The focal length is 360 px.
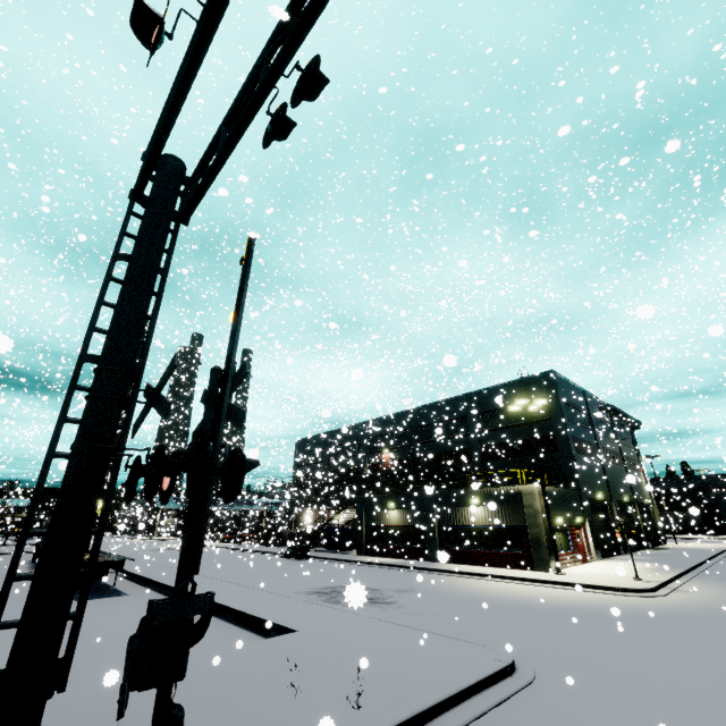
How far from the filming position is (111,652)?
10148 millimetres

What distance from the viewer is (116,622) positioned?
13.3 m

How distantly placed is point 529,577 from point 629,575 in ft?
18.5

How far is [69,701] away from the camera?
6.37 m

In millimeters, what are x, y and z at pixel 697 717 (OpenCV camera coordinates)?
(5702, 6050, 6195)

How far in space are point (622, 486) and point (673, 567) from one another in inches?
632

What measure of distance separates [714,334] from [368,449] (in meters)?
43.7

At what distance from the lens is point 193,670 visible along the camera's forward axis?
7629mm

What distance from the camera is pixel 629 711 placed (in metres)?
6.39

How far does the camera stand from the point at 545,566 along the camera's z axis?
21453 mm

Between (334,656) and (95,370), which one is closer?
(95,370)

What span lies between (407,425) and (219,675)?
36.1 m

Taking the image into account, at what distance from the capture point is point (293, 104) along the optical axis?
4.96m

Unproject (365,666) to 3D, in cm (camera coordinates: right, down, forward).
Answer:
(5, 534, 639)

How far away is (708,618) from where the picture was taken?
1220 centimetres

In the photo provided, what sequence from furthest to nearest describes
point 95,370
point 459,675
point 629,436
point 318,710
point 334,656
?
point 629,436 → point 334,656 → point 459,675 → point 318,710 → point 95,370

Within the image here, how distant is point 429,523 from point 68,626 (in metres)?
21.9

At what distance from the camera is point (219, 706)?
20.2 ft

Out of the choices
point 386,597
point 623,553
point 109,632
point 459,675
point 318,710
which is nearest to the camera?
point 318,710

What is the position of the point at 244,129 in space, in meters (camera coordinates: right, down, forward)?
(-1.67, -3.29, 5.12)

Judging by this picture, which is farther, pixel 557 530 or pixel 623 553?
pixel 623 553

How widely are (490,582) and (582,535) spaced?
38.1ft

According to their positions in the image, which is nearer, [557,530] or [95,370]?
[95,370]
